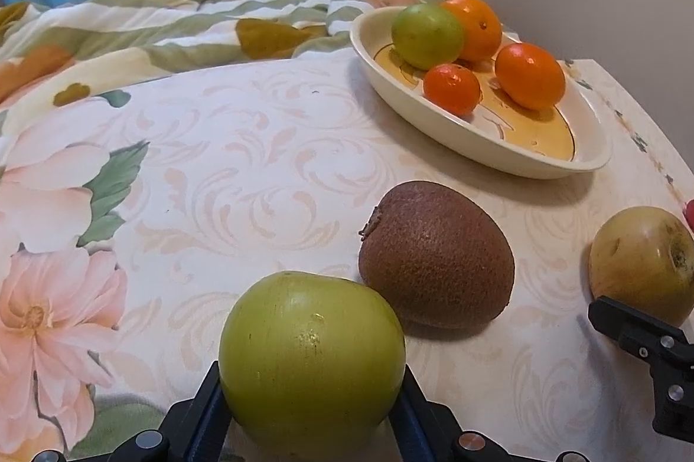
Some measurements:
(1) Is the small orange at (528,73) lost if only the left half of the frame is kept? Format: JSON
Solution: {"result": "yes"}
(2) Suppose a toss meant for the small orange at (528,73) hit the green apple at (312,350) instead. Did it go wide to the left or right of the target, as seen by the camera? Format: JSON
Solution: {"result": "left"}
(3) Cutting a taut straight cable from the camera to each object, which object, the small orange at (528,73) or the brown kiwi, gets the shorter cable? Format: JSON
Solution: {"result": "the brown kiwi"}
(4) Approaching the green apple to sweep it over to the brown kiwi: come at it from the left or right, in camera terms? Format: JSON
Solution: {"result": "left"}
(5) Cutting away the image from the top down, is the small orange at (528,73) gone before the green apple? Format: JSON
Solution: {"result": "yes"}
